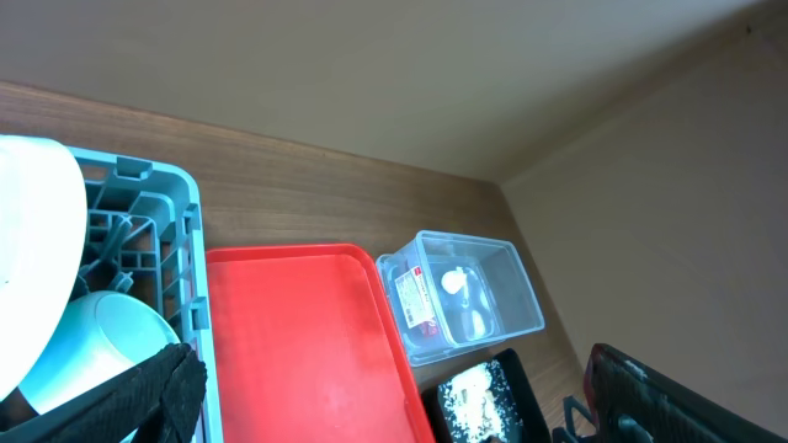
Query: from the fingertips, is the red tray at <297, 345> under 30 cm away
Reply YES or NO.
Result: NO
